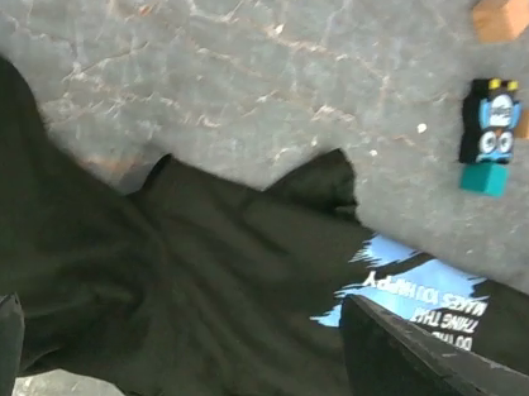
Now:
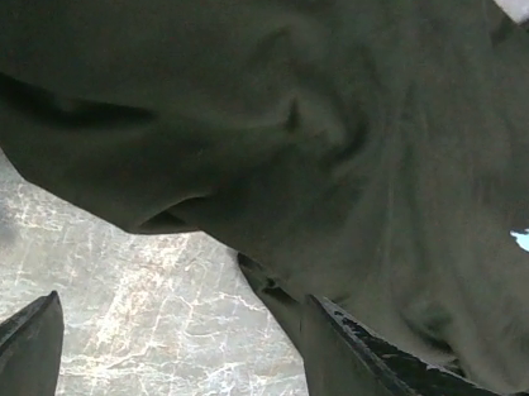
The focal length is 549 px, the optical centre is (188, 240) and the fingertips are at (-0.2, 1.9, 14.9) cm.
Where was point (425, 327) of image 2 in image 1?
out of view
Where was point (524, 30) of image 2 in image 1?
[268, 194]
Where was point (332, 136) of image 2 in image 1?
[124, 298]
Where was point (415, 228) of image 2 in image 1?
[214, 335]
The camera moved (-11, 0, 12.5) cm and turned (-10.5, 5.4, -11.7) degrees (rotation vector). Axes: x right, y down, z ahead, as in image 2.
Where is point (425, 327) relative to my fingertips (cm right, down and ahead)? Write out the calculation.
Same point in image 1: out of view, so can't triangulate
Estimated depth ≈ 25.4 cm
Right of the camera = (x - centre x) * depth / focal length = (425 - 188) * 25.4 / 549 = 11.0 cm
Down from the camera = (y - centre y) * depth / focal length = (327 - 240) * 25.4 / 549 = 4.0 cm
Offset = (right, down, depth) - fingertips = (11.0, 4.0, 25.4) - (-0.2, 1.9, 14.9) = (11.2, 2.1, 10.5) cm
Between the fingers? no
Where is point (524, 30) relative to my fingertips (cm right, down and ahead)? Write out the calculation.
Same point in image 1: (268, 194)
Lens distortion: small
With the camera's turn undone = (268, 194) rotated by (10.5, -5.4, 11.7) degrees = (236, 104)
Shift in x = 236 - 524 = -288 px
Pixels from centre = 236 - 188 = 48 px
Depth = (focal length * move right - pixels from centre * move ahead) / shift = (549 * (-11) - 48 * 12.5) / (-288) = (-6039 - 600) / (-288) = -6639 / (-288) = 23.1 cm
Right of the camera ≈ 14.3 cm
Down from the camera ≈ -8.9 cm
Offset = (right, down, depth) - fingertips = (14.3, -8.9, 23.1) - (-0.2, 1.9, 14.9) = (14.5, -10.8, 8.2) cm
Between the fingers? no
